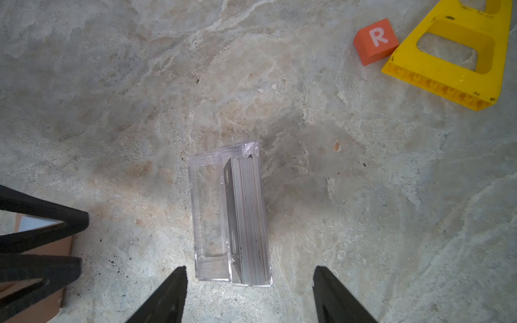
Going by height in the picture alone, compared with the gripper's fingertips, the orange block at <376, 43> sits higher.
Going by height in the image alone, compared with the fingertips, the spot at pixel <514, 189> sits higher.
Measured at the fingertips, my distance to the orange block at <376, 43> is 0.234 metres.
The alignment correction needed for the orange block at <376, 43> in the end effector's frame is 0.127 metres right and 0.115 metres up.
